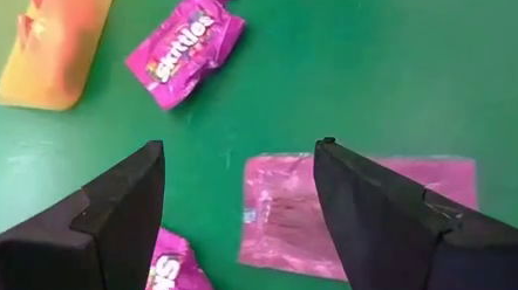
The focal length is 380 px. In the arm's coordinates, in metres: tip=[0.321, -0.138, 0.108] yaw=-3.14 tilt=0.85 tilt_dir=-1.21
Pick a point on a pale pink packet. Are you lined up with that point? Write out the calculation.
Pale pink packet: pixel (296, 217)
Where the gripper would land if lowered straight down: (303, 206)
Gap right in the image ≈ -0.004 m
Gap up in the image ≈ -0.005 m
Image right, in the arm's axes = (cos(yaw), sin(yaw)) = (cos(-3.14), sin(-3.14)) = (-1.000, -0.002)
Image up, in the arm's axes = (-sin(yaw), cos(yaw)) = (0.002, -1.000)
Move = gap right * image right + gap up * image up = -0.004 * (-1.000, -0.002) + (-0.005) * (0.002, -1.000) = (0.004, 0.005) m
Goal = tip + move = (0.321, -0.138) + (0.004, 0.005) = (0.325, -0.133) m
Length of the move = sqrt(0.004^2 + 0.005^2) = 0.006 m
Lined up (within 0.02 m)? 0.006 < 0.02, so yes
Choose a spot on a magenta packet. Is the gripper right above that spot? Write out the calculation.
Magenta packet: pixel (173, 278)
Where the gripper would land if lowered straight down: (303, 206)
Gap right in the image ≈ -0.072 m
Gap up in the image ≈ -0.036 m
Image right, in the arm's axes = (cos(yaw), sin(yaw)) = (cos(-3.14), sin(-3.14)) = (-1.000, -0.002)
Image up, in the arm's axes = (-sin(yaw), cos(yaw)) = (0.002, -1.000)
Move = gap right * image right + gap up * image up = -0.072 * (-1.000, -0.002) + (-0.036) * (0.002, -1.000) = (0.072, 0.036) m
Goal = tip + move = (0.321, -0.138) + (0.072, 0.036) = (0.393, -0.102) m
Length of the move = sqrt(0.072^2 + 0.036^2) = 0.080 m
Lined up (within 0.02 m)? 0.080 >= 0.02, so no
